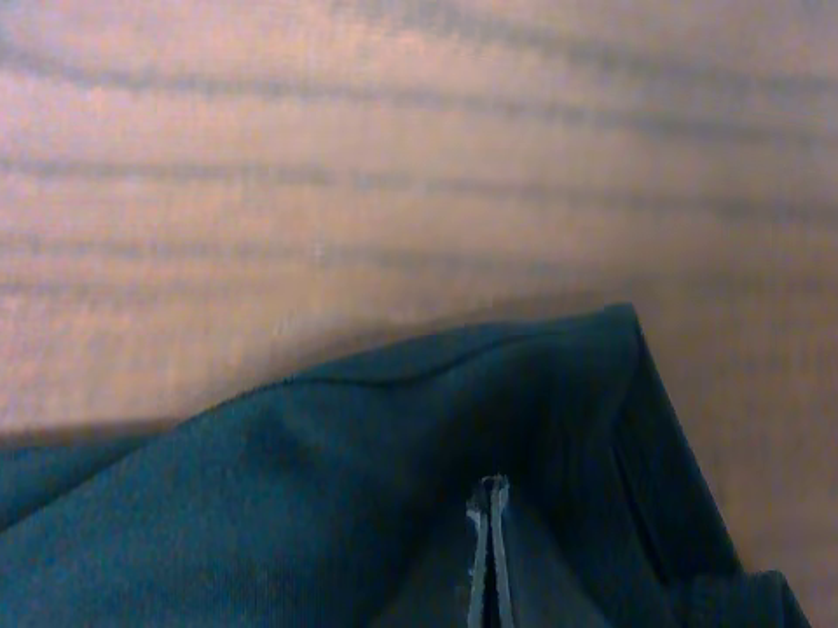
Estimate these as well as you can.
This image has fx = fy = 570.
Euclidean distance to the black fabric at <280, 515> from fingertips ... 0.04 meters
